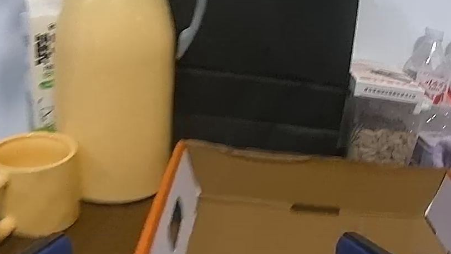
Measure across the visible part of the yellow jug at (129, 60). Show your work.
Real size ~ 13.1 cm
Endpoints: (55, 49), (174, 67)
Size in pixels = sqrt((174 - 55)**2 + (67 - 49)**2) = 120 px
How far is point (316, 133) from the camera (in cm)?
56.2
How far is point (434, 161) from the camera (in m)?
0.507
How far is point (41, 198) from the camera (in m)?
0.370
